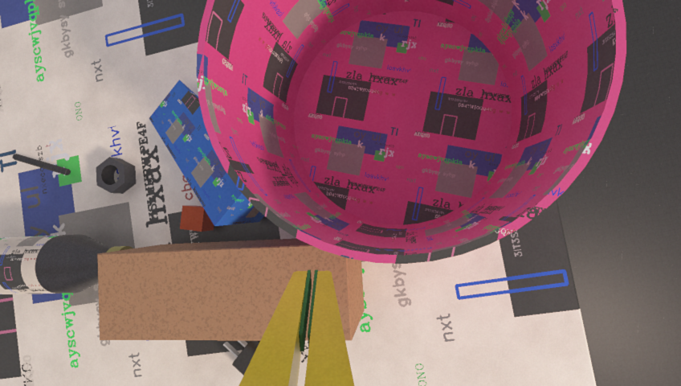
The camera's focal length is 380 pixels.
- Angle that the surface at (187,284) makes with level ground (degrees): 0
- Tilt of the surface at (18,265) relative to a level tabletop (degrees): 5
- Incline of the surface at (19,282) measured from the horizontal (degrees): 29
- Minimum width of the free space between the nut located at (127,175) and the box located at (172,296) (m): 0.07
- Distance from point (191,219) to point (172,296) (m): 0.09
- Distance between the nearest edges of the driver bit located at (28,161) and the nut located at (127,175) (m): 0.05
